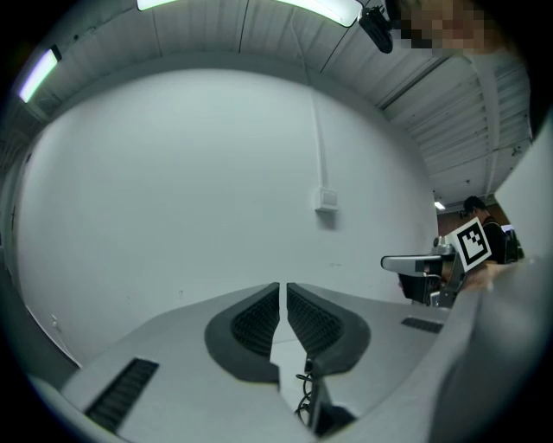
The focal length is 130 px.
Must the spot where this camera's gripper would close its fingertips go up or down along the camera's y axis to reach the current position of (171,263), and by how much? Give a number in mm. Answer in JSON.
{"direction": "down", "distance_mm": 89}

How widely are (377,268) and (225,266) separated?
0.766m

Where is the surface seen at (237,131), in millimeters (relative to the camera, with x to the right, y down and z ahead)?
(-172, -376, 471)

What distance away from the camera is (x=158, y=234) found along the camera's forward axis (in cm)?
35.0

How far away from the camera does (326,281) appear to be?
0.500m

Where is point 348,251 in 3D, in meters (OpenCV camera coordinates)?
(0.325, 0.142, 0.553)

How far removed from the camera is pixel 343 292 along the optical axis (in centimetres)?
51.8

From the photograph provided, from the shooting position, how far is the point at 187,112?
1.368ft

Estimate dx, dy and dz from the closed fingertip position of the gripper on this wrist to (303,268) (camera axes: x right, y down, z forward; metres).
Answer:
(0.090, 0.131, 0.370)

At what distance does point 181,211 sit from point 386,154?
1357mm

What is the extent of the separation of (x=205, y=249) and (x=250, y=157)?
373 millimetres

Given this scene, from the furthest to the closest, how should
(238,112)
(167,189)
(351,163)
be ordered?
(351,163) → (238,112) → (167,189)

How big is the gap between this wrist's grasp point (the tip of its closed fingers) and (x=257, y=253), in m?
0.344

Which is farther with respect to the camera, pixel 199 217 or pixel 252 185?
pixel 252 185

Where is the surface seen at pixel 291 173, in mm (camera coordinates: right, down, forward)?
(55, -194, 514)

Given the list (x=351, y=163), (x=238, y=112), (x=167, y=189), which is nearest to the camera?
(x=167, y=189)

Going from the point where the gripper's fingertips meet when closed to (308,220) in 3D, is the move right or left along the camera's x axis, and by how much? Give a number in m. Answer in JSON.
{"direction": "right", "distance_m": 0.110}

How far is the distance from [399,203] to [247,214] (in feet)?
3.457

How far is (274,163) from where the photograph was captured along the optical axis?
1.636 ft

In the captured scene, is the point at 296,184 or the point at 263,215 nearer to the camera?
the point at 263,215

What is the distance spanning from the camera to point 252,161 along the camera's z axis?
0.474 metres

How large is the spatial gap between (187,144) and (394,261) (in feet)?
2.314

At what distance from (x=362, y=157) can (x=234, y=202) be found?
0.785 metres

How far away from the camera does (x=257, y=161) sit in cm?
47.9

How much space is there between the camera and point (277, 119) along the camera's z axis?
21.01 inches

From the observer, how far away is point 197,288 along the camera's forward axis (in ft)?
1.202

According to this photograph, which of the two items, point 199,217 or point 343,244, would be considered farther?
point 343,244
